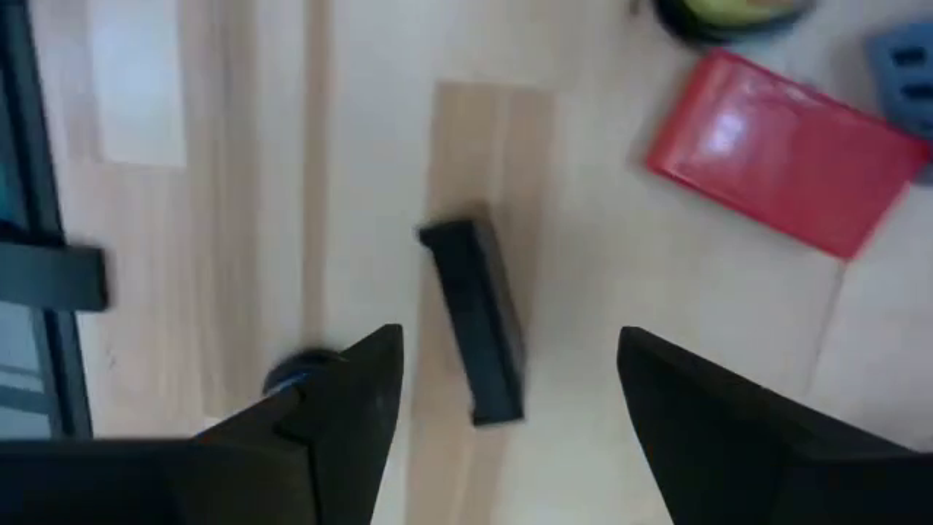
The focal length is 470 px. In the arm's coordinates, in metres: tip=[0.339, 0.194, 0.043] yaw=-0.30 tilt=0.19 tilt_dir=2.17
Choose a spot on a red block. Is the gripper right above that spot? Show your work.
Red block: pixel (789, 153)
Going straight down, the gripper lands at: (519, 297)
Gap right in the image ≈ 0.070 m
Gap up in the image ≈ 0.042 m
Image right, in the arm's axes = (cos(yaw), sin(yaw)) = (cos(-0.30), sin(-0.30)) = (0.955, -0.296)
Image up, in the arm's axes = (-sin(yaw), cos(yaw)) = (0.296, 0.955)
Move = gap right × image right + gap up × image up = 0.070 × (0.955, -0.296) + 0.042 × (0.296, 0.955) = (0.079, 0.019) m
New position = tip + move = (0.339, 0.194) + (0.079, 0.019) = (0.418, 0.213) m
Length of the move = √(0.079² + 0.019²) = 0.081 m
Lined up (within 0.02 m)? 0.081 ≥ 0.02, so no
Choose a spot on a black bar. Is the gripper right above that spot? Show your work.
Black bar: pixel (477, 340)
Going straight down, the gripper lands at: (519, 297)
Gap right in the image ≈ -0.011 m
Gap up in the image ≈ -0.006 m
Image right, in the arm's axes = (cos(yaw), sin(yaw)) = (cos(-0.30), sin(-0.30)) = (0.955, -0.296)
Image up, in the arm's axes = (-sin(yaw), cos(yaw)) = (0.296, 0.955)
Move = gap right × image right + gap up × image up = -0.011 × (0.955, -0.296) + (-0.006) × (0.296, 0.955) = (-0.012, -0.002) m
New position = tip + move = (0.339, 0.194) + (-0.012, -0.002) = (0.327, 0.192) m
Length of the move = √((-0.012)² + (-0.002)²) = 0.012 m
Lined up (within 0.02 m)? 0.012 < 0.02, so yes
